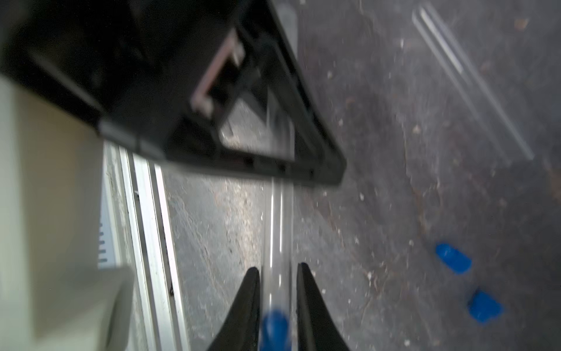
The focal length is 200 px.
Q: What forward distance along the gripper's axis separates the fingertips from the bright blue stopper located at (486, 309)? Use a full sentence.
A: Projected onto the approach axis, the distance from the fingertips to the bright blue stopper located at (486, 309) comes to 36 mm.
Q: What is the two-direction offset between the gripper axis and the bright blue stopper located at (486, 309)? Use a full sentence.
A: The planar move that aligns the end effector with the bright blue stopper located at (486, 309) is 172 mm right and 80 mm down.
